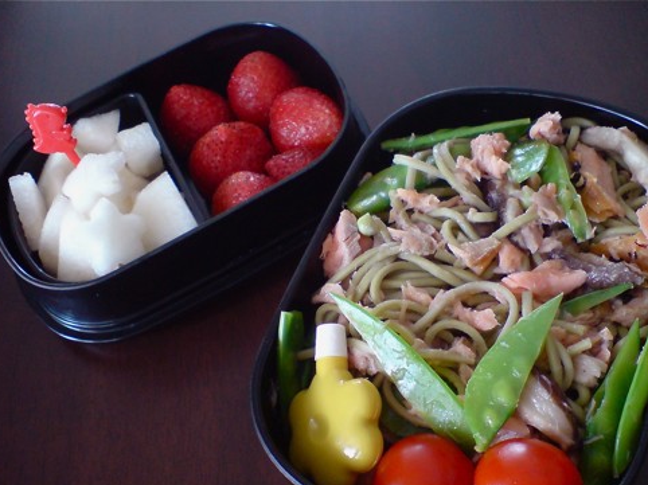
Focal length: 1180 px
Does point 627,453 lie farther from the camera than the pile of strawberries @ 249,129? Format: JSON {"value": false}
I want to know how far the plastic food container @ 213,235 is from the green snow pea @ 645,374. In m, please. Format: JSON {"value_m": 0.137}
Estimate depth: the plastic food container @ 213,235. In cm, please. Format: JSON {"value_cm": 36.7}
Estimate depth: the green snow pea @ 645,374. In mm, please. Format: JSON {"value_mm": 319}
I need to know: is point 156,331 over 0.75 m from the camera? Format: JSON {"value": false}
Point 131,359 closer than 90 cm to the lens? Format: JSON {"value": true}
